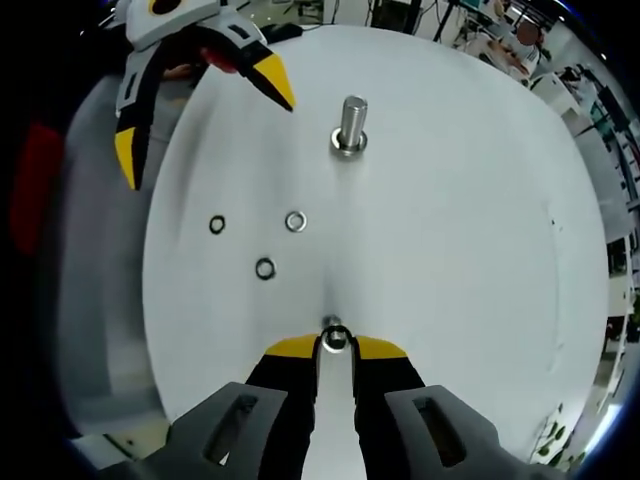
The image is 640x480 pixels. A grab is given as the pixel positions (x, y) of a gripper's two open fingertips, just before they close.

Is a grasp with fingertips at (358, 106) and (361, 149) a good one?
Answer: Yes

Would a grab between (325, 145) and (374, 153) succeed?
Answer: No

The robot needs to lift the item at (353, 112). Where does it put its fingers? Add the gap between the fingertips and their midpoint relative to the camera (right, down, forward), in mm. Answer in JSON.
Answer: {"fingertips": [[329, 123], [375, 130]], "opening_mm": 41, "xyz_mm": [22, -105, 168]}

